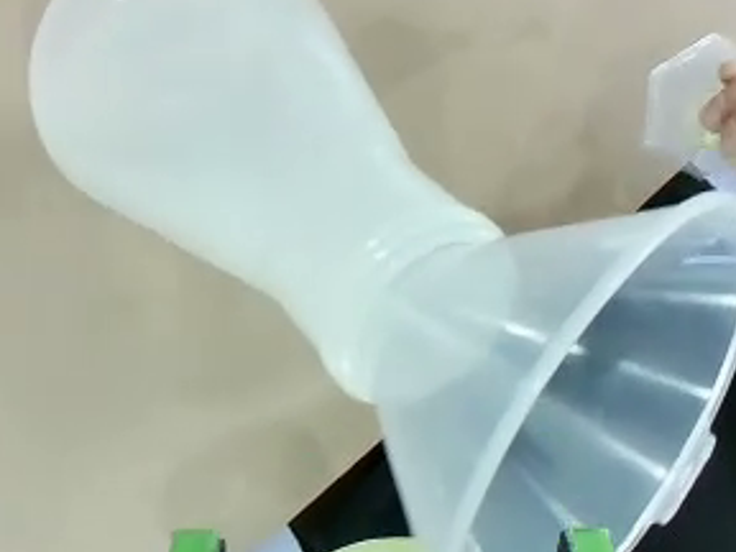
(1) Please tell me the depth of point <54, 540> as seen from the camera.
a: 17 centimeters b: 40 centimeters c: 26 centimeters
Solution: b
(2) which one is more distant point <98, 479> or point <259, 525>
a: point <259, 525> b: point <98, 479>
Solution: a
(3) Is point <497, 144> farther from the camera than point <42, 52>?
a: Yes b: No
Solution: a
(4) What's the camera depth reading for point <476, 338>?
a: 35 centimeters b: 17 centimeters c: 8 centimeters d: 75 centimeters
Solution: b
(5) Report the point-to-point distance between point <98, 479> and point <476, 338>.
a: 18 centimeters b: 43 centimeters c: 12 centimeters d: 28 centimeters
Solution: d
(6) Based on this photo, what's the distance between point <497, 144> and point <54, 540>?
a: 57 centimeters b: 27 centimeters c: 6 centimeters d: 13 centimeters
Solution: b
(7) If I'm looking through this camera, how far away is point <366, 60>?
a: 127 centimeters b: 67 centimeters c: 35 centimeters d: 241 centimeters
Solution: c
